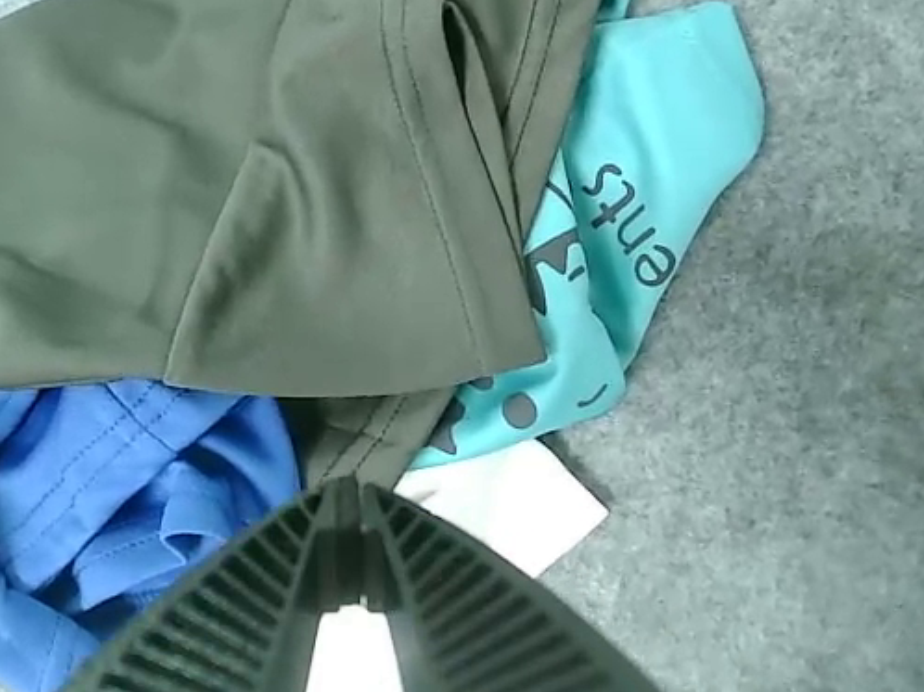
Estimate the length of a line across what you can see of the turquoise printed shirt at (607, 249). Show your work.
Actual size ≈ 14.3 cm
Edges: (532, 439), (705, 4)
Size in the image = √((705 − 532)² + (439 − 4)²) = 468 px
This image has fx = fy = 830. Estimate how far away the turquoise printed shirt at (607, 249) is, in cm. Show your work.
Distance = focal length × actual size ÷ size in the image = 830 × 14.3 ÷ 468 = 25.4 cm
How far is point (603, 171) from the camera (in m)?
0.263
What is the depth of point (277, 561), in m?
0.107
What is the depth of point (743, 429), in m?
0.267
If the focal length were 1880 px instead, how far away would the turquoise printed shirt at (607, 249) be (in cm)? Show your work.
Distance = focal length × actual size ÷ size in the image = 1880 × 14.3 ÷ 468 = 57.4 cm
